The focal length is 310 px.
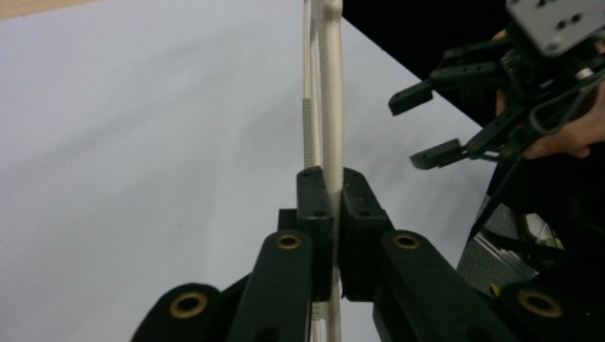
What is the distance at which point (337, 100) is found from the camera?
8.5cm

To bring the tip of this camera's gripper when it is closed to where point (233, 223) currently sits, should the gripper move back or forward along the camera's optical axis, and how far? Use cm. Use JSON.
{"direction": "forward", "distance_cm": 15.9}

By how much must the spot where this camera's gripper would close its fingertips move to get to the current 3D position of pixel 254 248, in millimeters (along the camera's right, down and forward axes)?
(-51, 60, 154)

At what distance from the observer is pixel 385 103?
0.440 metres

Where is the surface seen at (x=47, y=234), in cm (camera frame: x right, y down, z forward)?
(-18.1, 4.5, 21.8)

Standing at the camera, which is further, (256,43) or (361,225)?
(256,43)

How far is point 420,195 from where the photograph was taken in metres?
0.373

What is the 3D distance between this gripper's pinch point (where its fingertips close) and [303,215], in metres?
0.037

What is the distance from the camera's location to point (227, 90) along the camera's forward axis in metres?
0.347

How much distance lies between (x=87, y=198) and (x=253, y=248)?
136 millimetres

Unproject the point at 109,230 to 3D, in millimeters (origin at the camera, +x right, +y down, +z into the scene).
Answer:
(-147, 45, 234)

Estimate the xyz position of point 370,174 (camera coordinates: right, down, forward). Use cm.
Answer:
(7.8, 0.4, 36.0)

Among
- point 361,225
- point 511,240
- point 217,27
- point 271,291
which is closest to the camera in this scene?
point 271,291

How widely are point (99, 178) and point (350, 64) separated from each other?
0.353m

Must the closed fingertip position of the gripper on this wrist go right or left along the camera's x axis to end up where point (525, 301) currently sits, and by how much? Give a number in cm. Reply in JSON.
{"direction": "right", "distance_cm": 3.1}

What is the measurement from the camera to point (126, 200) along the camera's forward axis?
24.9cm

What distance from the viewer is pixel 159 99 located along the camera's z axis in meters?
0.308

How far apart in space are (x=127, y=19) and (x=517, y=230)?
149.0 centimetres

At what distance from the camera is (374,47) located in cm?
50.5

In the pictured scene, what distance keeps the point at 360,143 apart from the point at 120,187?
0.848ft

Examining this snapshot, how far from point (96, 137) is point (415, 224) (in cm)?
32.9

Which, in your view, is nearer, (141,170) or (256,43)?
(141,170)

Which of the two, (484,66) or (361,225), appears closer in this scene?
(361,225)

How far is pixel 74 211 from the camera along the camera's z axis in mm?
231

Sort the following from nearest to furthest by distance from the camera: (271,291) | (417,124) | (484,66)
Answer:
(271,291) → (484,66) → (417,124)

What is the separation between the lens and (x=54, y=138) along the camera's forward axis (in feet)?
0.828

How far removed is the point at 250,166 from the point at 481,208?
315 millimetres
